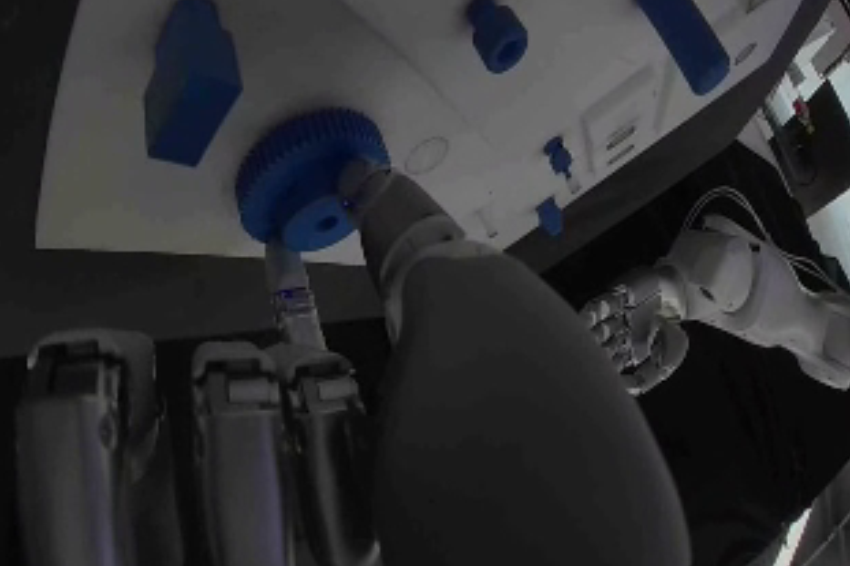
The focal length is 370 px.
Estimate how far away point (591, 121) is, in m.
0.19
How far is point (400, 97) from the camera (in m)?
0.13
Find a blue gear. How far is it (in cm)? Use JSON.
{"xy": [288, 181], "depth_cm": 12.0}
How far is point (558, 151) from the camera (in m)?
0.21
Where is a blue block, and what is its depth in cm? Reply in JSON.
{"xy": [192, 86], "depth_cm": 5.7}
